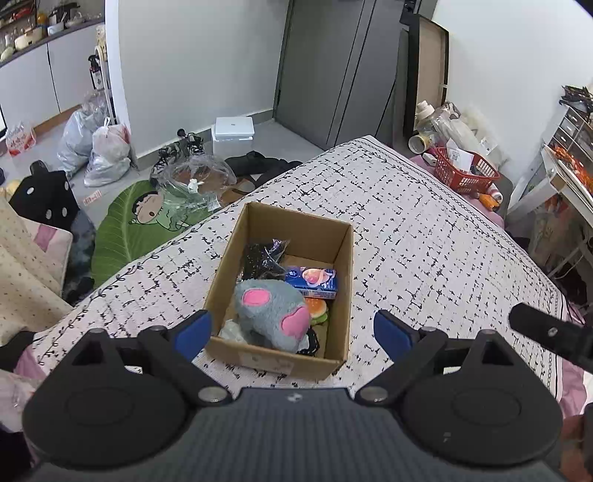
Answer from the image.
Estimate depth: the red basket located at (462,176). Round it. Estimated at 0.61 meters.
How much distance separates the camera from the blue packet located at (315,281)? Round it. 0.37 meters, roughly.
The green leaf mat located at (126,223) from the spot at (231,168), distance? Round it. Straight line: 0.52 meters.
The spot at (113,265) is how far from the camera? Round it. 0.85 meters, roughly.
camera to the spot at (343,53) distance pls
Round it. About 1.10 meters from the camera.
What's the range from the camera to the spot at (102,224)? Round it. Around 0.95 meters.
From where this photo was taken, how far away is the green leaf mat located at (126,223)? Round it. Around 0.98 meters.
